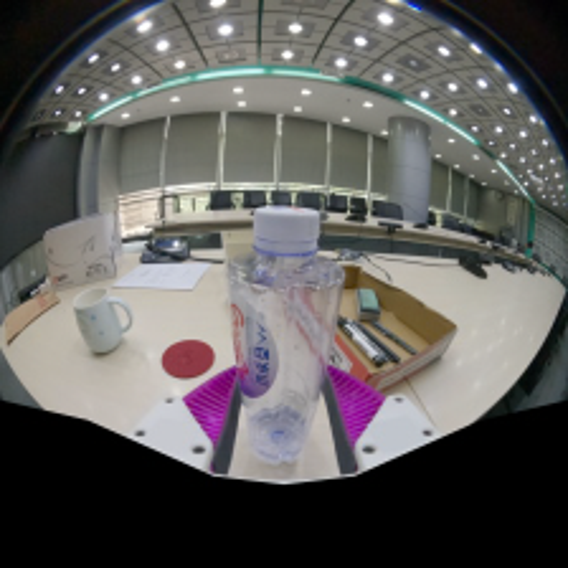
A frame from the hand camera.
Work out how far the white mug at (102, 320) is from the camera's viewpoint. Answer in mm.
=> 265 mm
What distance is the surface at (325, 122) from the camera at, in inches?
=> 182.7 in
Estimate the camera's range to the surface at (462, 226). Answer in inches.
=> 122.2 in
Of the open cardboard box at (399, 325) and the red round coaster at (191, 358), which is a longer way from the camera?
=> The open cardboard box
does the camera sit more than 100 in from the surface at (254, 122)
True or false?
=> True
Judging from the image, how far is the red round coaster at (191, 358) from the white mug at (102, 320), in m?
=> 0.170 m
